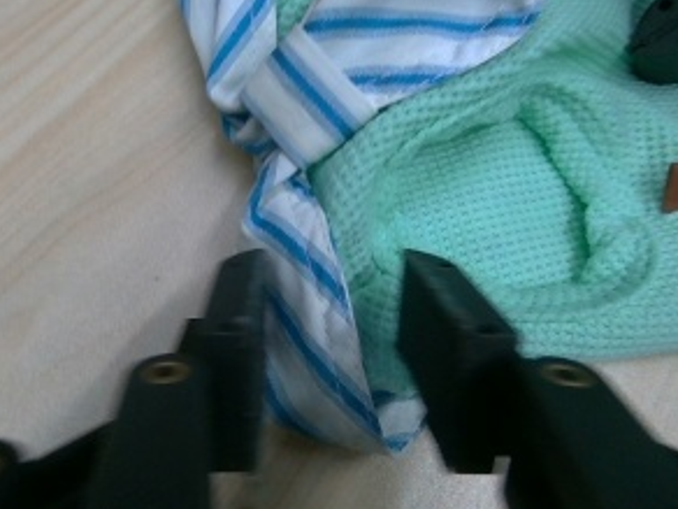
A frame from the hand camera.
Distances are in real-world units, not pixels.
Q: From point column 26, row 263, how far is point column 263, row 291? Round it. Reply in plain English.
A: Straight-line distance, point column 26, row 263 to point column 263, row 291: 6cm.
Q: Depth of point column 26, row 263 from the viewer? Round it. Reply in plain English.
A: The estimated depth of point column 26, row 263 from the camera is 11cm.
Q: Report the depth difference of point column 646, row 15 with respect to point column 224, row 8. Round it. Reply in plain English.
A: The difference in camera distance, point column 646, row 15 minus point column 224, row 8, is 2cm.
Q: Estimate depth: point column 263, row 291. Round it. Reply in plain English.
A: Point column 263, row 291 is at a depth of 9cm.
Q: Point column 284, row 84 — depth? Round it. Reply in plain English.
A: The distance from the camera to point column 284, row 84 is 12cm.
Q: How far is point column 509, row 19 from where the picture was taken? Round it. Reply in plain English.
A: The estimated depth of point column 509, row 19 from the camera is 13cm.
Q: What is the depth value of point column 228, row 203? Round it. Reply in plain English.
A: In this image, the depth of point column 228, row 203 is roughly 13cm.
